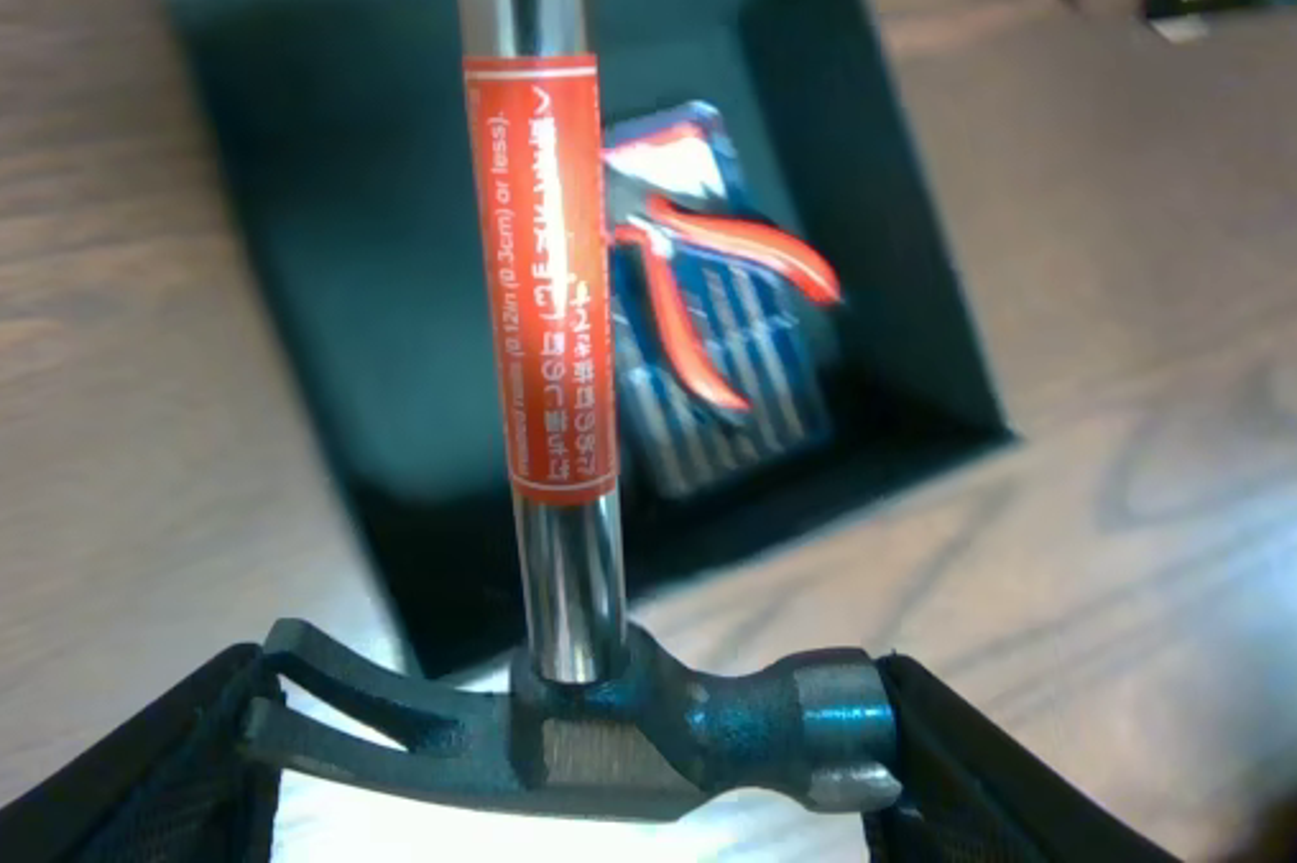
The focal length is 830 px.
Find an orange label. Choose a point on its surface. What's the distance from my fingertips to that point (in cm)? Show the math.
Where the fingertips would meet: pixel (571, 697), depth: about 9.5 cm
Orange label: pixel (532, 95), depth: about 5.8 cm
Forward = object depth - fingertip depth = 5.8 - 9.5 = -3.7 cm
Right of the fingertips: about -0.2 cm
Down from the fingertips: about -5.5 cm
Distance = sqrt(forward^2 + right^2 + down^2) = sqrt((-3.7)^2 + (-0.2)^2 + (-5.5)^2) = 6.6 cm
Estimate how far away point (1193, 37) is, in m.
0.393
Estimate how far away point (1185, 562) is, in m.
0.372
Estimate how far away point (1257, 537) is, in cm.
38.4
